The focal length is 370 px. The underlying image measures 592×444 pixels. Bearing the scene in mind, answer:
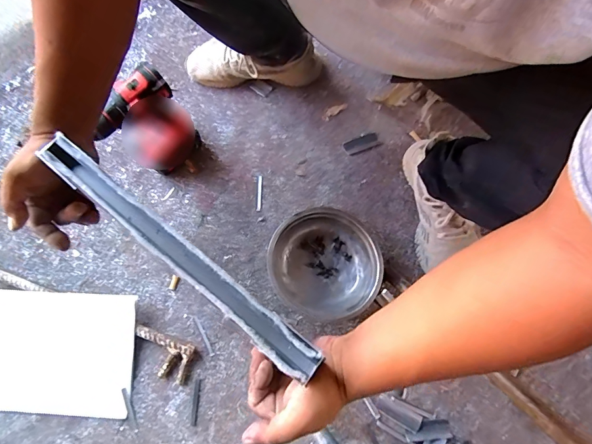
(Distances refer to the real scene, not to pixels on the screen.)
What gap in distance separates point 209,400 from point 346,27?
646 millimetres

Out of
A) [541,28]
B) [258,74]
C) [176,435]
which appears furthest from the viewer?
[258,74]

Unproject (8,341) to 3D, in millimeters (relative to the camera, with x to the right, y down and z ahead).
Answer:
(-559, 232, 687)

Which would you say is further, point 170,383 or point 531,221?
point 170,383

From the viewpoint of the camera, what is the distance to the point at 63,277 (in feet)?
2.334

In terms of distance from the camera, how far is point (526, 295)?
300 mm

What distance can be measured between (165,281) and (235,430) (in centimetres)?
29.6

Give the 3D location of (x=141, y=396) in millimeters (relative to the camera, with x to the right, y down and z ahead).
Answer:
(-285, 318, 679)

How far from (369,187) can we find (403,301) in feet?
1.389

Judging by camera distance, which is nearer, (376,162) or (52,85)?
(52,85)

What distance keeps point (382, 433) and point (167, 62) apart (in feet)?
2.873

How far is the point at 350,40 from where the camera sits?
37.2 centimetres

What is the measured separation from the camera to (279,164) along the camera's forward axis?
77.9 centimetres

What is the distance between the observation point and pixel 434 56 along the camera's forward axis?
0.353m

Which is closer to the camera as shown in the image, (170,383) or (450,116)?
(170,383)

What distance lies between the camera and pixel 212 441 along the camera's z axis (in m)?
0.675

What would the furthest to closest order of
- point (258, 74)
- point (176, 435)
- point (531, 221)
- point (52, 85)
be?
point (258, 74) > point (176, 435) > point (52, 85) > point (531, 221)

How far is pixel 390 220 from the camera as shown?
2.541 ft

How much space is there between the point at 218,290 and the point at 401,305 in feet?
0.610

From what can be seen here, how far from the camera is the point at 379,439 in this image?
69.1 cm

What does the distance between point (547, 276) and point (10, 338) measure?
85.8 cm

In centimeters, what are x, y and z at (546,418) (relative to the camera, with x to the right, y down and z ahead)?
(28.5, 22.3, 47.7)

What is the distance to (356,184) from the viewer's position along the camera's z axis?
2.566ft
